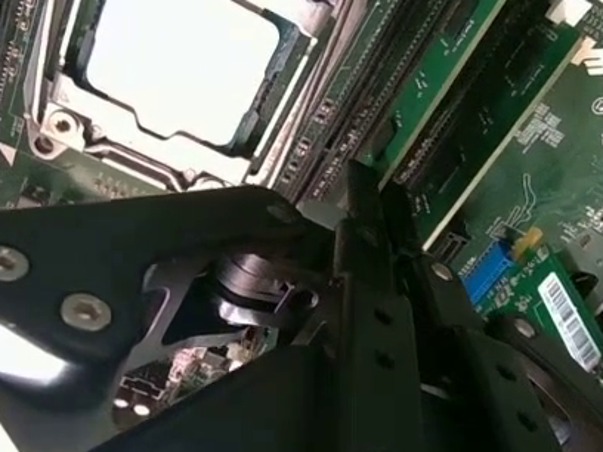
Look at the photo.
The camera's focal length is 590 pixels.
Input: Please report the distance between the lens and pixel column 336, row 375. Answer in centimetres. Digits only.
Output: 8
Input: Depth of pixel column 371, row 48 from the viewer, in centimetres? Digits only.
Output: 16
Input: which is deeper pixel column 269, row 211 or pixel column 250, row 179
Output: pixel column 250, row 179
